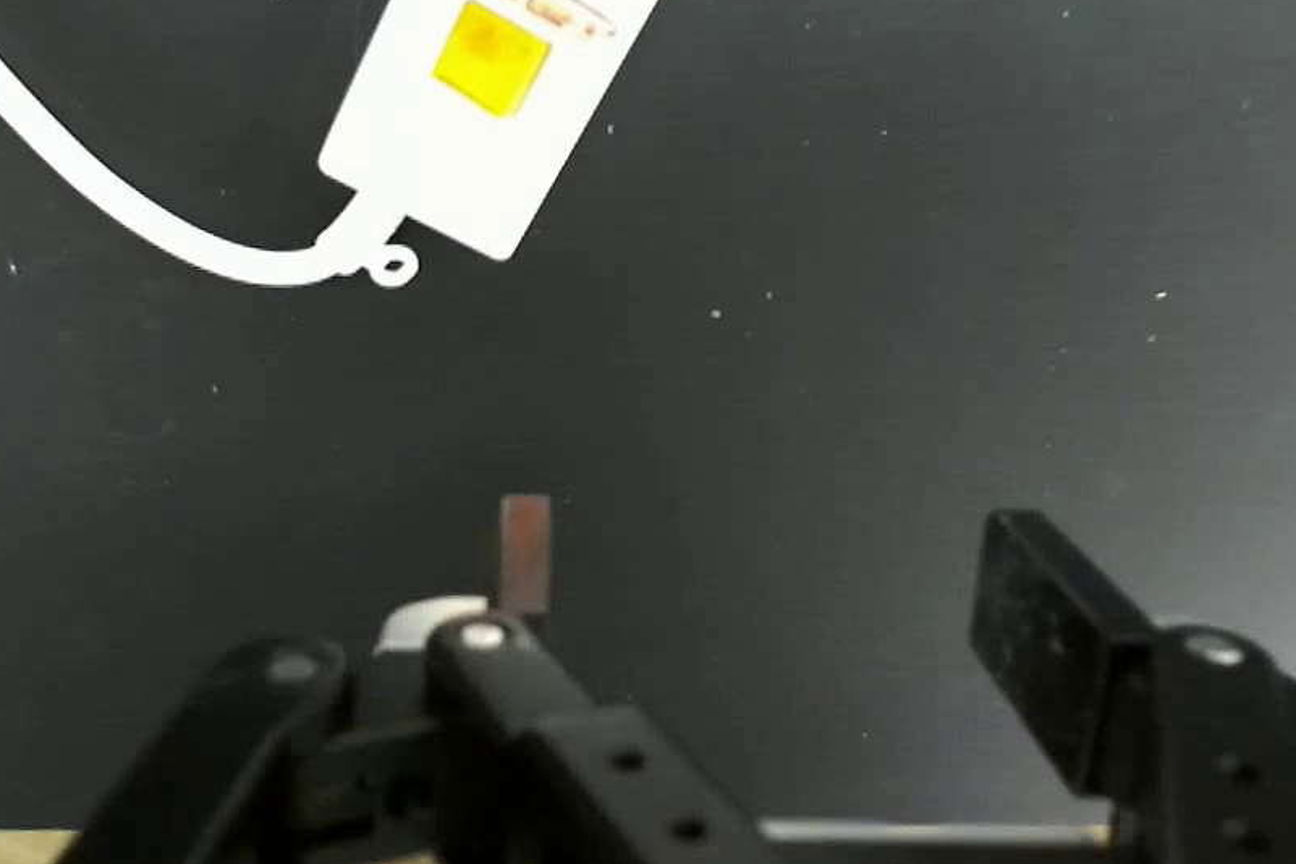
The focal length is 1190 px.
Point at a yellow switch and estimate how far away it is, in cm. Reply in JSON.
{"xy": [492, 57], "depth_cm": 25.6}
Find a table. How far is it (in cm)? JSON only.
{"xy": [971, 256], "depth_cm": 32.1}
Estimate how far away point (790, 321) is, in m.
0.331
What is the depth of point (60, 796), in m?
0.429
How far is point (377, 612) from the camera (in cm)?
38.5
